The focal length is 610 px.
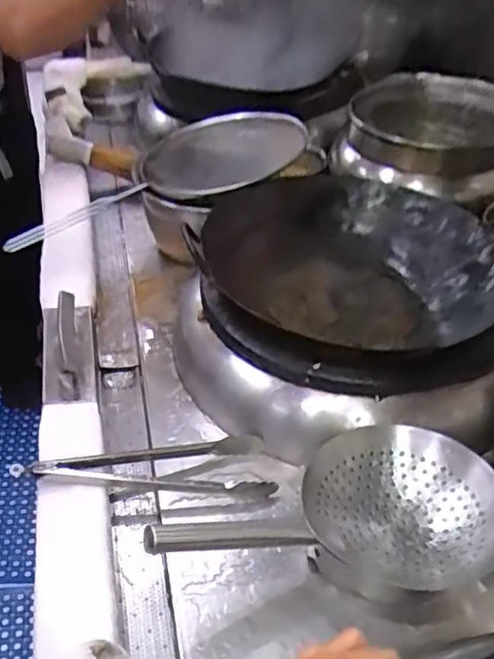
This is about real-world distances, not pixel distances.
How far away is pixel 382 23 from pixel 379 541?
1369mm

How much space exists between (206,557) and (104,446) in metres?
0.271

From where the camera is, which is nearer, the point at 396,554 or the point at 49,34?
the point at 396,554

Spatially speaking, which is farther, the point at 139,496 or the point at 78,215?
the point at 78,215

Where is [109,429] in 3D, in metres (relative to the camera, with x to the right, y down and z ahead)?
(-0.211, 0.155, 0.915)

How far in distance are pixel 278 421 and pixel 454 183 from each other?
0.629m

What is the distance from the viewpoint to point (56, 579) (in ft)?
2.139

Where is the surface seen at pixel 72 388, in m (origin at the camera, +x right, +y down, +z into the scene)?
(-0.264, 0.091, 0.901)

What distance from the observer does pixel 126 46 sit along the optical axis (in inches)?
72.41

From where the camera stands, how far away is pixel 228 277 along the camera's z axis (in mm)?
1071

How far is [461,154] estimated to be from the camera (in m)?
1.267

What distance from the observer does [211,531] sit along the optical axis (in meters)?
0.620

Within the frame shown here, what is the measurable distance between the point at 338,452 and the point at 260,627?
251 mm

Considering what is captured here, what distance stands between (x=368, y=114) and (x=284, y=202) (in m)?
0.392

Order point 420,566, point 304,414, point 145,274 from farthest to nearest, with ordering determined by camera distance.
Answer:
1. point 145,274
2. point 304,414
3. point 420,566

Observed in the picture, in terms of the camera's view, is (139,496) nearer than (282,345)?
Yes

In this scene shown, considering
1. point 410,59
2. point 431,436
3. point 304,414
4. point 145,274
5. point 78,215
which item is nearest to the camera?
point 431,436

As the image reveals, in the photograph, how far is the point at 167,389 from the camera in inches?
38.59

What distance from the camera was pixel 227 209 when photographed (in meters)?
1.084

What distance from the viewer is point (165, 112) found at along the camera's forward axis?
1589 millimetres

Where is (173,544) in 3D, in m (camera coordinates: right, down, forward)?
(-0.074, 0.222, 0.595)

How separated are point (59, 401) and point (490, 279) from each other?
2.131ft

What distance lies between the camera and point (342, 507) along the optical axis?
2.570ft
